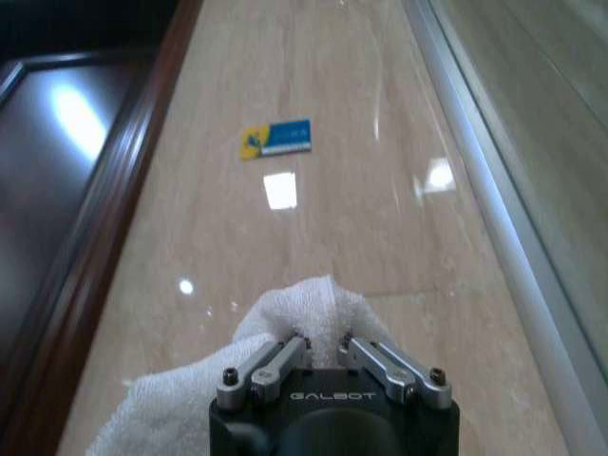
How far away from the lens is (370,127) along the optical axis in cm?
52.6

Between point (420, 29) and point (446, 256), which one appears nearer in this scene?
point (446, 256)

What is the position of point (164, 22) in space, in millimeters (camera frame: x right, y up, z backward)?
(-455, 518, -982)

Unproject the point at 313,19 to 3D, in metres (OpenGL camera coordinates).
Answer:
(0.020, 0.380, -0.714)

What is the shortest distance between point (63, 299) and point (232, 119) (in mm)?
339

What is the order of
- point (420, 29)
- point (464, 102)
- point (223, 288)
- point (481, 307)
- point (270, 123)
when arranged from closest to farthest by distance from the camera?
point (481, 307), point (223, 288), point (464, 102), point (270, 123), point (420, 29)

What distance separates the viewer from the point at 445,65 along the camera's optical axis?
0.528 meters

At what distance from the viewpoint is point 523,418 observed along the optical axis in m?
0.294

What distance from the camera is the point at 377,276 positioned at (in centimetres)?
38.7

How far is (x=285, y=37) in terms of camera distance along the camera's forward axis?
0.689 m

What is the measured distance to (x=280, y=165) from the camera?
501 millimetres

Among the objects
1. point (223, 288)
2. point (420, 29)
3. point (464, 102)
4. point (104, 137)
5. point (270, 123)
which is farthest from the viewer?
point (104, 137)

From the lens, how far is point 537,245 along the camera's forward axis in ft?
1.112

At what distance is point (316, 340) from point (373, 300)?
7.95 inches

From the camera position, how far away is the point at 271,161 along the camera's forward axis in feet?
1.667

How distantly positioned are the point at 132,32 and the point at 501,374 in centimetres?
119.6

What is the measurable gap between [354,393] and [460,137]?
0.443 metres

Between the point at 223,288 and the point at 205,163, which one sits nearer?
the point at 223,288

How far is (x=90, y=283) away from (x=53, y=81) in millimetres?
805

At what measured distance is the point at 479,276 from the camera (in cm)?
37.1

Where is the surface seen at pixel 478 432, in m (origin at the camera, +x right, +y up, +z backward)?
(0.168, -0.144, -0.293)

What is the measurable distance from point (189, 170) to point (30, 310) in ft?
1.112

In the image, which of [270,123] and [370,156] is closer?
[370,156]
